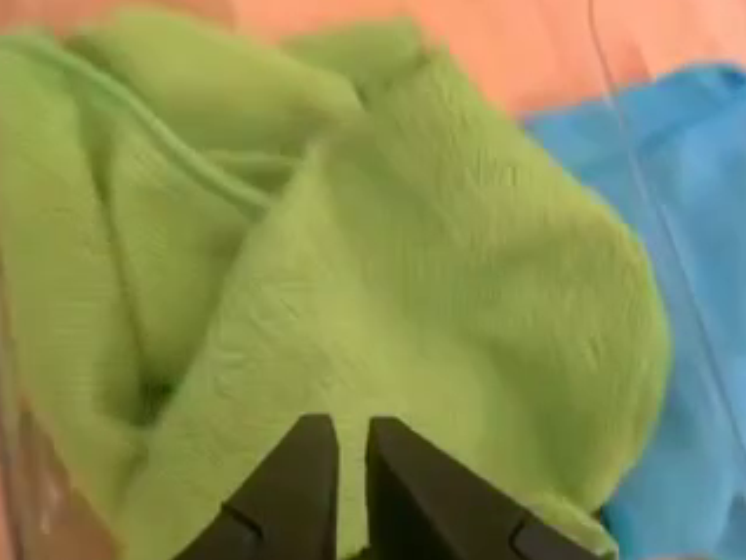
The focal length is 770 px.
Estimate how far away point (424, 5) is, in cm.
30.3
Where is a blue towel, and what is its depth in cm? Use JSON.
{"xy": [742, 156], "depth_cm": 25.4}
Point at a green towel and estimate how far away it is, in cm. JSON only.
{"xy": [297, 241], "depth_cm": 16.3}
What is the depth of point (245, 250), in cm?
16.0
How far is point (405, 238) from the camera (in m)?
0.184
